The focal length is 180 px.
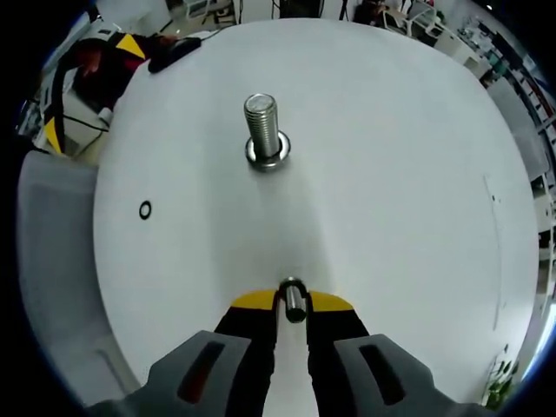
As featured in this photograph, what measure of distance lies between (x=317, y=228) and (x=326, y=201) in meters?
0.023

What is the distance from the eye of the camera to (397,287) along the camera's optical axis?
0.131 meters

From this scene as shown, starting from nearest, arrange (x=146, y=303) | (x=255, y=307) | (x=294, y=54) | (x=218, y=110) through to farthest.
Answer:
(x=255, y=307)
(x=146, y=303)
(x=218, y=110)
(x=294, y=54)

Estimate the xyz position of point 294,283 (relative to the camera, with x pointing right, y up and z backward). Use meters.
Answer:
(0.007, -0.054, -0.132)

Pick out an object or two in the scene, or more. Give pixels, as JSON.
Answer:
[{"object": "small bolt", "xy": [294, 301]}]

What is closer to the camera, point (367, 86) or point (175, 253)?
point (175, 253)

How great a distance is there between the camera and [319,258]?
0.451ft

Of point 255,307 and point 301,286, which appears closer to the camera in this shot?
point 255,307

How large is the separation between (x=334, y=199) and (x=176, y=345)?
0.660 ft

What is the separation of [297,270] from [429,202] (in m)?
0.150

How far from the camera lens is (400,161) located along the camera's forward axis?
156mm

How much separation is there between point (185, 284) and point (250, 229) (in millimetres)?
76

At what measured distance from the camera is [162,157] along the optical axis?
6.17 inches

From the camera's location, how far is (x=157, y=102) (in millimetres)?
176

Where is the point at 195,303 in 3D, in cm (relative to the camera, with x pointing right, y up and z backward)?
(-7.6, -7.7, -12.9)

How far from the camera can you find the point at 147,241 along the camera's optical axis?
0.457 feet

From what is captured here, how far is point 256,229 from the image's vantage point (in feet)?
0.466

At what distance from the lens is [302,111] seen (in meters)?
0.166
